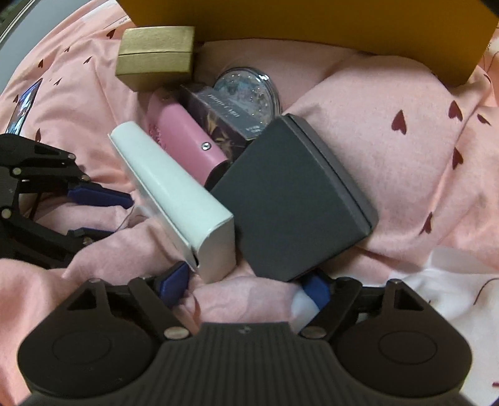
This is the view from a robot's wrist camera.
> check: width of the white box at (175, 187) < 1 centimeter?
No.
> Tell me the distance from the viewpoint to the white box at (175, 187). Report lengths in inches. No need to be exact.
5 inches or so.
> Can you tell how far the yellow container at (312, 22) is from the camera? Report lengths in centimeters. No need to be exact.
The yellow container at (312, 22) sits about 12 centimeters away.
